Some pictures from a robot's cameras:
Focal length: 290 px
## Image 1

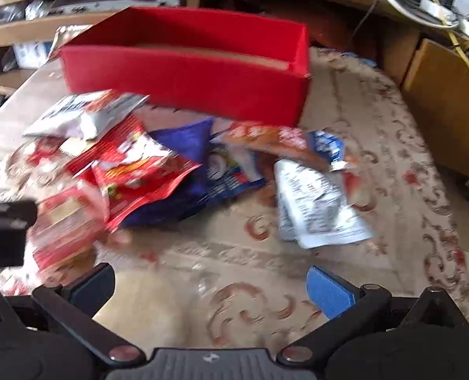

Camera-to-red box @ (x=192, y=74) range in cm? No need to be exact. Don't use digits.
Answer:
twenty-eight centimetres
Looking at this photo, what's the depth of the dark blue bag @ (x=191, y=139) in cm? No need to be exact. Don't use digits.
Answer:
twenty-four centimetres
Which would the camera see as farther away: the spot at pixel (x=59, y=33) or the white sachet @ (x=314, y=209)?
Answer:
the spot at pixel (x=59, y=33)
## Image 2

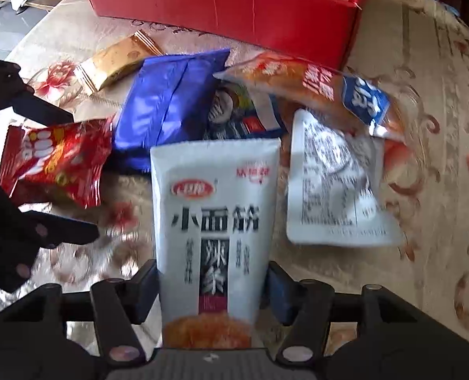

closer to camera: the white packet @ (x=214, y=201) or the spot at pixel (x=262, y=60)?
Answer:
the white packet @ (x=214, y=201)
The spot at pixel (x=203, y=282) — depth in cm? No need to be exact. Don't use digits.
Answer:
twelve centimetres
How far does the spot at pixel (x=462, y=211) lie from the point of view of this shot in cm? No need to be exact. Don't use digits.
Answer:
seventeen centimetres
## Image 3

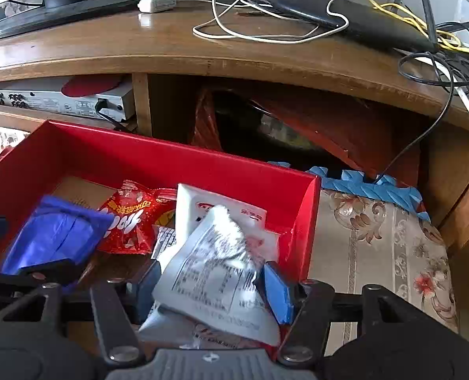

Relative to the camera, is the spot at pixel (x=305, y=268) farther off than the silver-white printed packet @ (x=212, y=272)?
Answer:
yes
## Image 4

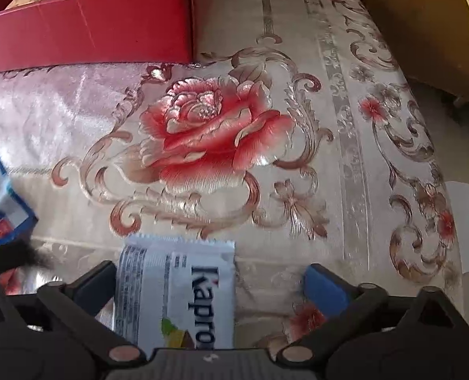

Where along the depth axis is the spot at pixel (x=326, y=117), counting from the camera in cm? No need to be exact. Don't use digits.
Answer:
twenty centimetres
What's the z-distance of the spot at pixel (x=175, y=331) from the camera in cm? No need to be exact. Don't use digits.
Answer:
eleven centimetres
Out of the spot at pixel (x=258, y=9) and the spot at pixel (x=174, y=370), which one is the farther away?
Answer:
the spot at pixel (x=258, y=9)
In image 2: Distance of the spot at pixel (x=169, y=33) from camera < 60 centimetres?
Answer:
yes
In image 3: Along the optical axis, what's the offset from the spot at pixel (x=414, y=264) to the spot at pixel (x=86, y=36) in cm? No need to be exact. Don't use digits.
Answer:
seven centimetres
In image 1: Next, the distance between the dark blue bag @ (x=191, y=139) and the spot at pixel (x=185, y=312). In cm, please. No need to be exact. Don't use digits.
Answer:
fourteen centimetres
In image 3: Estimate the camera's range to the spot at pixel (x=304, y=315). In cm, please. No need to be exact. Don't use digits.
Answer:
seven centimetres
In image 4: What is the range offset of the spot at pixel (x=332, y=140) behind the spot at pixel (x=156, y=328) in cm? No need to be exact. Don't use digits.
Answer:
eight centimetres
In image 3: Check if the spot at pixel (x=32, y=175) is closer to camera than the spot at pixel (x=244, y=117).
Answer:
yes
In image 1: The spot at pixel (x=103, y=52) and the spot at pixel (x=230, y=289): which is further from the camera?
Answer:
the spot at pixel (x=103, y=52)
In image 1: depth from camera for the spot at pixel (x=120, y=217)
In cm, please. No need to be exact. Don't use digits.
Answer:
eighteen centimetres
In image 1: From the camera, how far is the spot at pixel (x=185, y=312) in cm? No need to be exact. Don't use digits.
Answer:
eighteen centimetres
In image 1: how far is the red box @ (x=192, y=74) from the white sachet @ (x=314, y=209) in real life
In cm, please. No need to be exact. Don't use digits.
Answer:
eighteen centimetres
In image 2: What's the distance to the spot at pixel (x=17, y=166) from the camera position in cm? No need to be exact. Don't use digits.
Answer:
sixteen centimetres
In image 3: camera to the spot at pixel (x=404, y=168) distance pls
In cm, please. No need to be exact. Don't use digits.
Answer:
thirty-nine centimetres
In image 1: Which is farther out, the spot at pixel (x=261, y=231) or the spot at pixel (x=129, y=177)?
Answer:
the spot at pixel (x=261, y=231)
